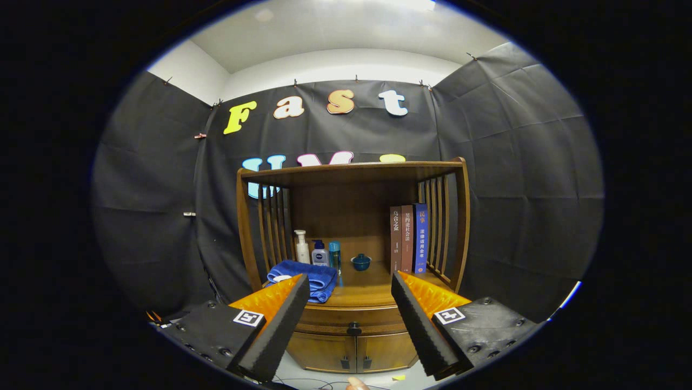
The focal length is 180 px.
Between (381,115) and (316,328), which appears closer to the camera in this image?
(316,328)

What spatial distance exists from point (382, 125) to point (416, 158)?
1.187 feet

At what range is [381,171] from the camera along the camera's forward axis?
434 mm

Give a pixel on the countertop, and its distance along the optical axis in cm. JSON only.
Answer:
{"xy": [367, 284], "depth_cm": 48.1}

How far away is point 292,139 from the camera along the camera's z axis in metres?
1.116

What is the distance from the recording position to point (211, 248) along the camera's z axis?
39.57 inches

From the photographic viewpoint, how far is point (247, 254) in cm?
36.3

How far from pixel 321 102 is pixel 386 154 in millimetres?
703

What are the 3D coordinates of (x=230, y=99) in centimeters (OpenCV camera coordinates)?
(-115.1, -112.9, 112.2)

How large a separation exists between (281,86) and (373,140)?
3.553 ft

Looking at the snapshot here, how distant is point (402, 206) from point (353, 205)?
23.0cm

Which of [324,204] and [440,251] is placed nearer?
[440,251]

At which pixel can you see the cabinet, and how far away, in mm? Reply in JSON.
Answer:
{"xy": [354, 330], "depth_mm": 315}

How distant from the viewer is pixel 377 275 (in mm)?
541

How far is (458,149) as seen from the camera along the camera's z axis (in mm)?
963

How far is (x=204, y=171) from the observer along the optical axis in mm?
1015

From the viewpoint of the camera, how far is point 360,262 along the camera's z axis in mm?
581

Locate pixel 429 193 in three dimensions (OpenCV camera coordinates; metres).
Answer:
(0.282, -0.037, 0.584)

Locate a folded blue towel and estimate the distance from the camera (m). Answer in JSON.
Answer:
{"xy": [313, 276], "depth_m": 0.438}

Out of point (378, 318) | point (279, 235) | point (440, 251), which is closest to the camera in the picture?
point (378, 318)

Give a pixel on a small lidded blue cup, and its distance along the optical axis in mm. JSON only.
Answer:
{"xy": [360, 262], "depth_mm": 581}
